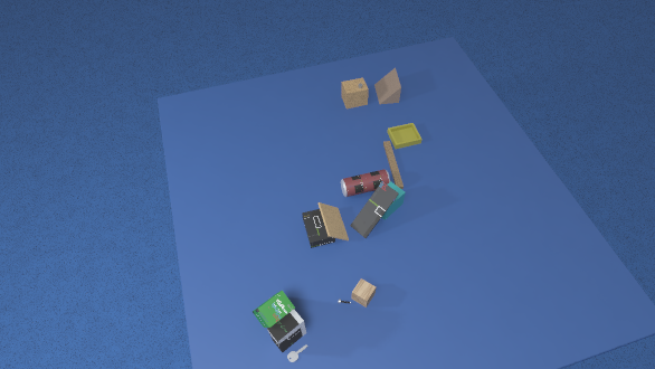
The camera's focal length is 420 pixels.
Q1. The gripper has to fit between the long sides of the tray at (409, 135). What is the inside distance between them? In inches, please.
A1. 2.4

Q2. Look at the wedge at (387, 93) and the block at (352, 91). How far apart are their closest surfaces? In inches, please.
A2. 1.5

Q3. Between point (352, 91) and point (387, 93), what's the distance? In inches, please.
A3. 5.0

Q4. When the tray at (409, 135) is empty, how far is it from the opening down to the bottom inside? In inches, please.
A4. 0.5

